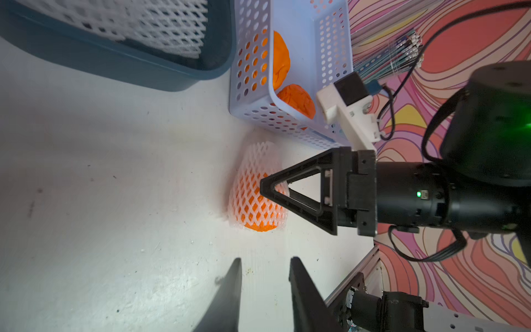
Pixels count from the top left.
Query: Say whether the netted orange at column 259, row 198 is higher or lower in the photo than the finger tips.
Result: Higher
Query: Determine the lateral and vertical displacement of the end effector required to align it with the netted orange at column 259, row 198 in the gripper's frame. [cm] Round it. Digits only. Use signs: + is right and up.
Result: [-1, -3]
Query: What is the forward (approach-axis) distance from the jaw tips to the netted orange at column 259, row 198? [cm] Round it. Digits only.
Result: 10
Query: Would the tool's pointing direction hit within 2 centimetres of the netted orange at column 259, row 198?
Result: No
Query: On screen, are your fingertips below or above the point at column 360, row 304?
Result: Above
